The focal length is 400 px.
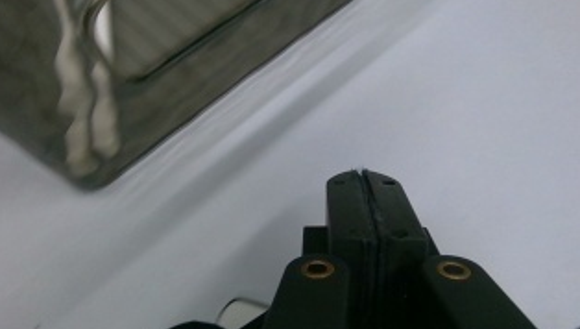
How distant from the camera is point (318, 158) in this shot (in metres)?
0.153

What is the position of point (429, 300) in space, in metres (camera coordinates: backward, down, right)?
(-0.065, 0.023, 0.024)

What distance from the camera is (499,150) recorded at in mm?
148

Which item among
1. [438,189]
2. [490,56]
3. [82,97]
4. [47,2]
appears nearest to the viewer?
[47,2]

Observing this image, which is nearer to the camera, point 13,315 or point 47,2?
point 47,2

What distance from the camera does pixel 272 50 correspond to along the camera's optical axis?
0.172 metres

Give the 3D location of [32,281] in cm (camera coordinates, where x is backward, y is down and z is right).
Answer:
(-14.2, 4.0, -8.7)

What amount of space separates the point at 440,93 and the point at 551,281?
82mm

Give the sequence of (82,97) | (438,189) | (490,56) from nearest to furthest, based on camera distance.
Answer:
(82,97)
(438,189)
(490,56)

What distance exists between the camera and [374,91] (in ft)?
0.540

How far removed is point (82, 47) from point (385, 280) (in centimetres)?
9.9

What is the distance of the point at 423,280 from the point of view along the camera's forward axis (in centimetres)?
6.7

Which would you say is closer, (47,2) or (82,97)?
(47,2)

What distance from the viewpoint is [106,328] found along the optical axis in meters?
0.133

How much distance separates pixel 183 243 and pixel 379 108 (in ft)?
0.297

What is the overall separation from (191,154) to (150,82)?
0.108ft

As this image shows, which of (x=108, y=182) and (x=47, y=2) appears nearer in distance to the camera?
(x=47, y=2)

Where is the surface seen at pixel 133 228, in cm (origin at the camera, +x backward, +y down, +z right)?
(-14.7, 2.3, -5.5)

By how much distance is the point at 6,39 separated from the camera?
101mm

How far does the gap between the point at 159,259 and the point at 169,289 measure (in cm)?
1.1

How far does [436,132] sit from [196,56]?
93 mm

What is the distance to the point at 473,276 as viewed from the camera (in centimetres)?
6.6

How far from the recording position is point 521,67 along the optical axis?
6.45 inches
